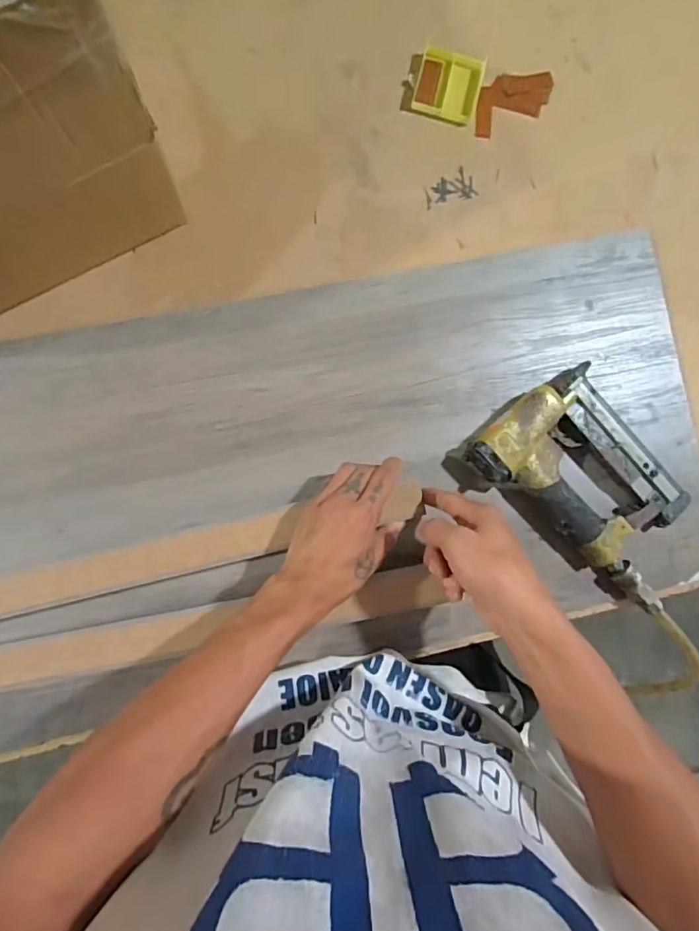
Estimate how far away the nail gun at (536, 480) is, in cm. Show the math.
Edges: (487, 419), (660, 610)
Real size ≈ 25.4 cm
Size in pixels = sqrt((660 - 487)^2 + (610 - 419)^2) = 258 px
Focal length ≈ 530 px
Distance from the camera = focal length * real size / size in pixels = 530 * 25.4 / 258 = 52.2 cm
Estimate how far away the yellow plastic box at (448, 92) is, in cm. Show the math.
Edges: (457, 53), (438, 120)
Real size ≈ 7.1 cm
Size in pixels = sqrt((457 - 438)^2 + (120 - 53)^2) = 70 px
Distance from the camera = focal length * real size / size in pixels = 530 * 7.1 / 70 = 53.8 cm
